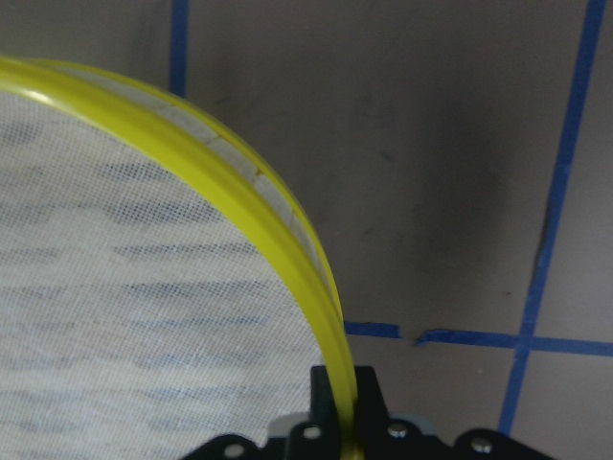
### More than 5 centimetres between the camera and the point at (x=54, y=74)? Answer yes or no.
yes

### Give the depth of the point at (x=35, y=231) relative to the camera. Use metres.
0.158 metres

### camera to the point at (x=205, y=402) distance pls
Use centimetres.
17.7 centimetres

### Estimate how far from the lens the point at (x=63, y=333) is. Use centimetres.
17.3 centimetres

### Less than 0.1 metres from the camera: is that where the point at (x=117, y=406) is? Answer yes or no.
no

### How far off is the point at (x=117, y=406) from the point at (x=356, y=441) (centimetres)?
10.8 centimetres

